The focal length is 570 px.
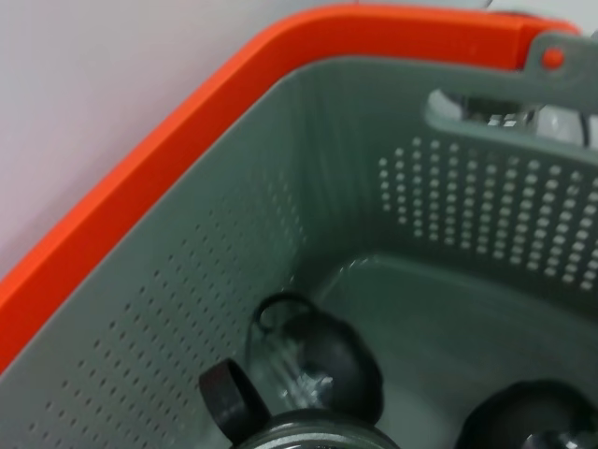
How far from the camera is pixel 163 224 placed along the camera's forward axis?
258mm

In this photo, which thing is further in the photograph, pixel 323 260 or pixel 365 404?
pixel 323 260

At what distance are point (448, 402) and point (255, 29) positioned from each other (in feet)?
0.790

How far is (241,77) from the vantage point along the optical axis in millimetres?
271

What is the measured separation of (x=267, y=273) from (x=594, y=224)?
18.2 cm

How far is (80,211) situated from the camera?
226 mm

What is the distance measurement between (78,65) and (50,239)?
7.6 cm

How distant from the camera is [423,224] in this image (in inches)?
14.35

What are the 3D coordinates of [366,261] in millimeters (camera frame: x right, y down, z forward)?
(52, 23, 404)

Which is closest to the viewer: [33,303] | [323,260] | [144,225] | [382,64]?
[33,303]

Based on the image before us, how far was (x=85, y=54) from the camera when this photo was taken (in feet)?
0.792

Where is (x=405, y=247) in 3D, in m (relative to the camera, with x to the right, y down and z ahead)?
(0.077, 0.013, 0.390)

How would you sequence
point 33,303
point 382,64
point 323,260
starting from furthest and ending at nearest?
point 323,260 → point 382,64 → point 33,303

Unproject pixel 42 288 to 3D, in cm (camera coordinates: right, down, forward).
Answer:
(-9.5, 2.3, 21.8)

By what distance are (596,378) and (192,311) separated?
0.233 meters

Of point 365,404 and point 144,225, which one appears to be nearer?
point 144,225

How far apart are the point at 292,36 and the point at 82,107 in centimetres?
10.9

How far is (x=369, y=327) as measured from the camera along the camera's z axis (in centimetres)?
37.4

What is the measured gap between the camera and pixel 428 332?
0.365 m

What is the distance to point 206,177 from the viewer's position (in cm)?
27.1

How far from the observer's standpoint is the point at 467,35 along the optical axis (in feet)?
0.844
